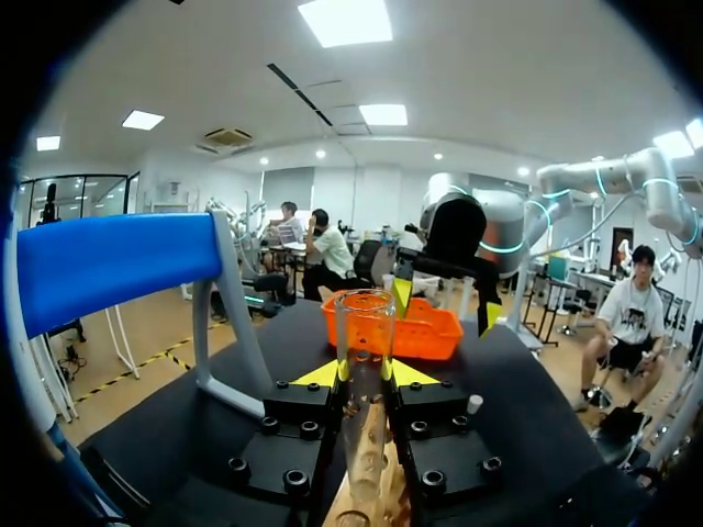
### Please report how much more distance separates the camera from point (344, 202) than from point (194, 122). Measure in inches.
119.6

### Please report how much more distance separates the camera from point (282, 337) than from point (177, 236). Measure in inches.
13.3

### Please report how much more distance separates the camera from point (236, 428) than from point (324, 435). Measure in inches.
6.4

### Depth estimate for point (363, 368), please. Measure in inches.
3.1

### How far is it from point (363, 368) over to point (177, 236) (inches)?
7.9

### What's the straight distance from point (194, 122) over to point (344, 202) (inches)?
146.3

